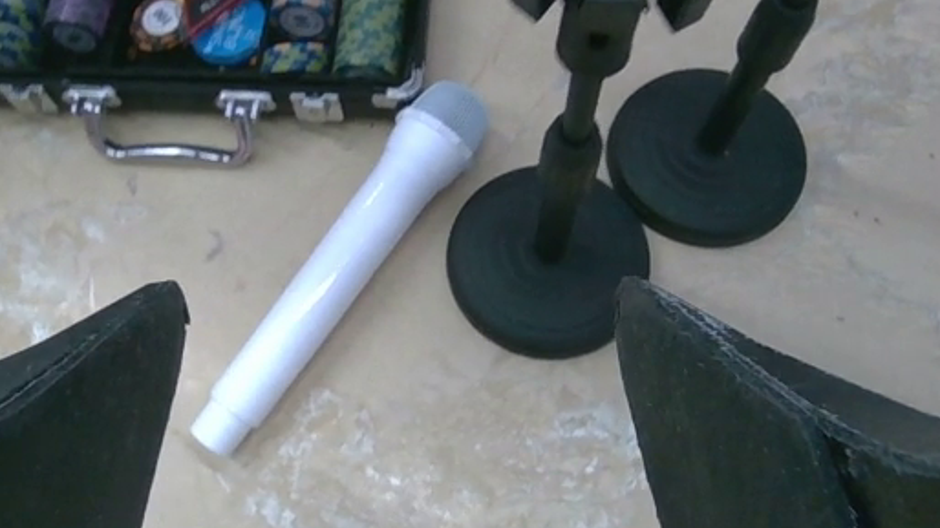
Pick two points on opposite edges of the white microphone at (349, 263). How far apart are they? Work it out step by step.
Real size ≈ 22.9 cm
Opposite edges: (221, 453), (467, 90)
Apparent size = sqrt((467 - 221)^2 + (453 - 90)^2) = 439 px
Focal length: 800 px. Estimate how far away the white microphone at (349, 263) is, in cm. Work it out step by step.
Distance from the camera = focal length * real size / apparent size = 800 * 22.9 / 439 = 41.7 cm
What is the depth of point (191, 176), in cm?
48.2
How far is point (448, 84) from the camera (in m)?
0.444
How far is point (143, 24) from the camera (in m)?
0.510
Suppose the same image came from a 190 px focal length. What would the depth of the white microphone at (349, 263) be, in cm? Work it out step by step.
Distance from the camera = focal length * real size / apparent size = 190 * 22.9 / 439 = 9.9 cm
